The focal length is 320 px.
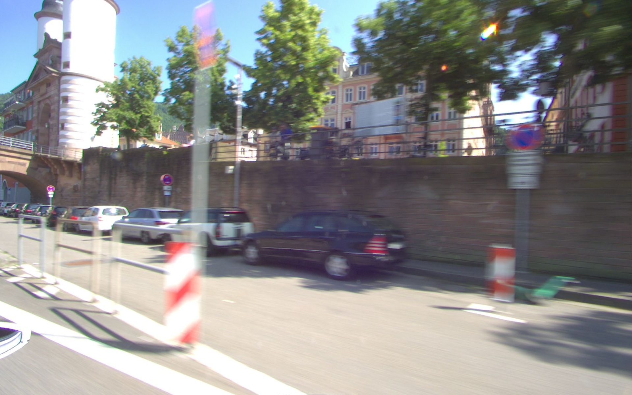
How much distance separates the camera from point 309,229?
7.49 metres

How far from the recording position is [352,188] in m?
10.2

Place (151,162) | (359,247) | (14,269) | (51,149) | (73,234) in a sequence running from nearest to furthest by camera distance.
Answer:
(359,247) < (14,269) < (73,234) < (151,162) < (51,149)

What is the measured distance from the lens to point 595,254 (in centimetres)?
652

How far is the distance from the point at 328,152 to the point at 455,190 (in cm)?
500

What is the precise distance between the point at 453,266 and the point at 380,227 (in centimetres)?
272

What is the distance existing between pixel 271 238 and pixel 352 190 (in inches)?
132

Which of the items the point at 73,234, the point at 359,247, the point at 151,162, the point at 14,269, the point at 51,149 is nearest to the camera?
the point at 359,247

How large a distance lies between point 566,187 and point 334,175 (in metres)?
6.07

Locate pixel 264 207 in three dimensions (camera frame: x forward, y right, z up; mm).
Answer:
(12754, -2055, -133)

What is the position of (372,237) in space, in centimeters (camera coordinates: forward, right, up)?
(647, 112, -65)

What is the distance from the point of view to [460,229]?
8.17 m

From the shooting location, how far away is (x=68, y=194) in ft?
113

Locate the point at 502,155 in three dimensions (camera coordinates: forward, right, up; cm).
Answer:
(792, 456, 113)

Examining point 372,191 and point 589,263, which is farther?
point 372,191

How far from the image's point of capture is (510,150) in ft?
25.5

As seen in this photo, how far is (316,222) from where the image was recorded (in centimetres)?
761

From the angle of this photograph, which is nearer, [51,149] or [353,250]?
[353,250]

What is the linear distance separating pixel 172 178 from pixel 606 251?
712 inches

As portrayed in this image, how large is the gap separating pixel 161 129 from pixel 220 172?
1695cm

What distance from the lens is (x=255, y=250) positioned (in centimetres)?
839

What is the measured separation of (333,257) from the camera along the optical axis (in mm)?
6887

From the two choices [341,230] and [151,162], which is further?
[151,162]
